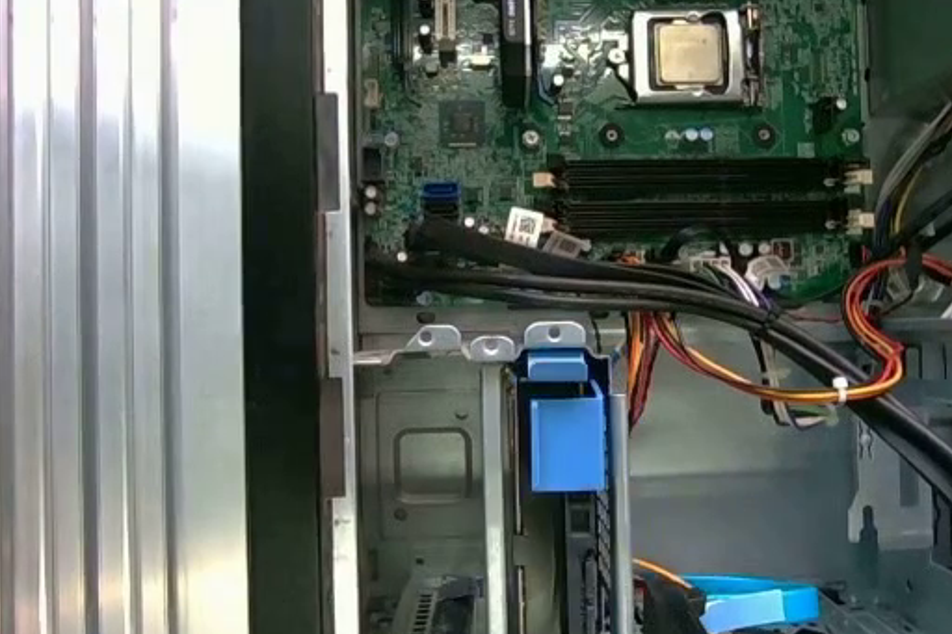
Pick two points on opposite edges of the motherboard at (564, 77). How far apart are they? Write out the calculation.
Physical span ≈ 24.6 cm
Opposite edges: (361, 77), (861, 77)
Span in the image = 861 − 361 = 500 px
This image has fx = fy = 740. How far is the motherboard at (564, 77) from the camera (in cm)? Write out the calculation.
Distance = focal length × physical span ÷ span in the image = 740 × 24.6 ÷ 500 = 36.4 cm
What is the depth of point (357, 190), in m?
0.34
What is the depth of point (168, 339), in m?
0.36
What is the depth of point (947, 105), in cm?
35.2
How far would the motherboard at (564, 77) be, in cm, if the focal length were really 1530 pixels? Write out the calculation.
Distance = focal length × physical span ÷ span in the image = 1530 × 24.6 ÷ 500 = 75.3 cm
